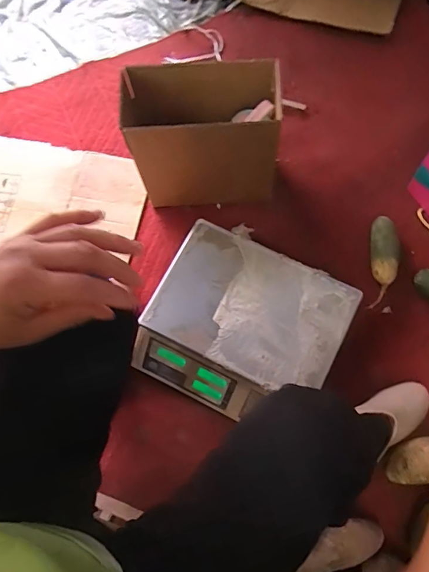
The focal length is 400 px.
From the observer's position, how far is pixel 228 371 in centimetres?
68.4

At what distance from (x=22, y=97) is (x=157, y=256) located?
1.838 ft

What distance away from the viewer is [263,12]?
111.9 cm

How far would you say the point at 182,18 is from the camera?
1119 millimetres

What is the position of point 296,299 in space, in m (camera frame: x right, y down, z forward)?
(0.146, 0.027, 0.697)

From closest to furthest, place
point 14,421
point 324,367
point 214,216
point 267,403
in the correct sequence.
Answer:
point 267,403
point 14,421
point 324,367
point 214,216

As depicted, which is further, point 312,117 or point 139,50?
point 139,50

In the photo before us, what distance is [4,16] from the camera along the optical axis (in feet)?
3.961

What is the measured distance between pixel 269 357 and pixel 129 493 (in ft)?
1.176

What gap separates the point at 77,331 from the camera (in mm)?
478

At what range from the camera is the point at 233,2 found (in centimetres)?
110.2

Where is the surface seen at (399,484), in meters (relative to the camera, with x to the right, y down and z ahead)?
(0.317, 0.341, 0.636)

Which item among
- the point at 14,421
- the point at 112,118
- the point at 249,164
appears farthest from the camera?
the point at 112,118

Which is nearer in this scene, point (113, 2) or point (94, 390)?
point (94, 390)

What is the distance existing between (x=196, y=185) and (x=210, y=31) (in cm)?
47.9

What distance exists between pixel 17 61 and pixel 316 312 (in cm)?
101.4

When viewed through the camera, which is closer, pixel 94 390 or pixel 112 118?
pixel 94 390

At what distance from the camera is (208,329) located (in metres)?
0.695

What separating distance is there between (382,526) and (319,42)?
3.666 feet

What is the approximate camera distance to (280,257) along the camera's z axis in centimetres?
73.2

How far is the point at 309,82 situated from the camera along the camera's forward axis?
1.037 m

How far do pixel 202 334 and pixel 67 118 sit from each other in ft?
2.120

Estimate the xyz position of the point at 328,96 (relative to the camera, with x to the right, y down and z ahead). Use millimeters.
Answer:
(281, -457, 1008)
